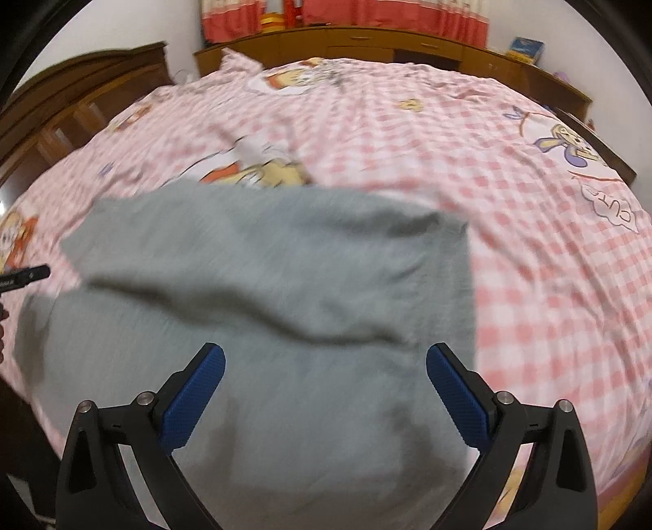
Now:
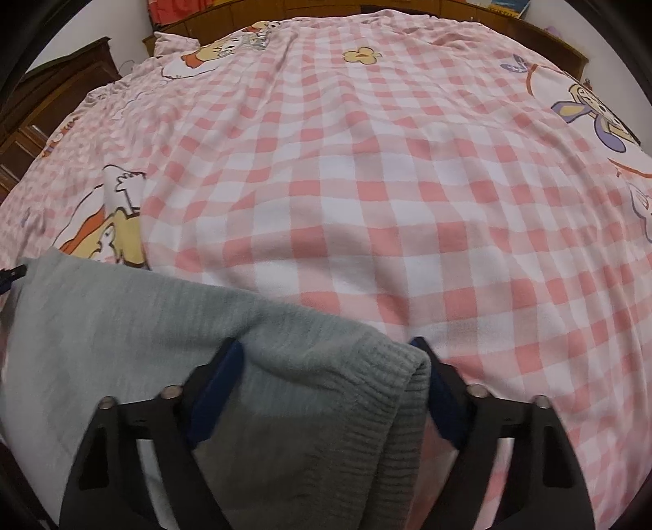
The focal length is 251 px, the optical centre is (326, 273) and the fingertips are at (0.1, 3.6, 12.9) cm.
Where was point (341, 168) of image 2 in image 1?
[415, 164]
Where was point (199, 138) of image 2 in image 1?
[326, 136]
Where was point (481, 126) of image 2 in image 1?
[482, 153]
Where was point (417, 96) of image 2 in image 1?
[446, 135]
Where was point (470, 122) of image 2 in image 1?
[476, 150]
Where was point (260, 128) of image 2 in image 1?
[362, 139]
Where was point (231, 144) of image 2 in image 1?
[344, 145]
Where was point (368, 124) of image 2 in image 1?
[425, 145]
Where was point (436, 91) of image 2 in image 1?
[457, 132]
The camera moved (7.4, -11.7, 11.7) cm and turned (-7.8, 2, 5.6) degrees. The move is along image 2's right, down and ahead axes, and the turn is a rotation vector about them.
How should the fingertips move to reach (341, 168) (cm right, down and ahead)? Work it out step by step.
Same point in image 1: (415, 164)
Lens distortion: too large to triangulate
Depth by eye: about 13.5 cm
Right of the camera: about 0.9 cm
Down from the camera: about -6.0 cm
Offset = (right, down, depth) - fingertips = (0.9, -6.0, 13.5) - (0.1, 3.6, 12.9) = (0.8, -9.6, 0.6) cm
Between the fingers? no
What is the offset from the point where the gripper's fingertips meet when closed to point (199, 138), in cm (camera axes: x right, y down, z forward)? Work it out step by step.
Same point in image 1: (326, 136)
Lens distortion: too large to triangulate
Depth by eye: about 17.1 cm
Right of the camera: about -10.7 cm
Down from the camera: about -11.5 cm
Offset = (right, down, depth) - fingertips = (-10.7, -11.5, 17.1) - (0.1, 3.6, 12.9) = (-10.8, -15.1, 4.2) cm
Between the fingers? no
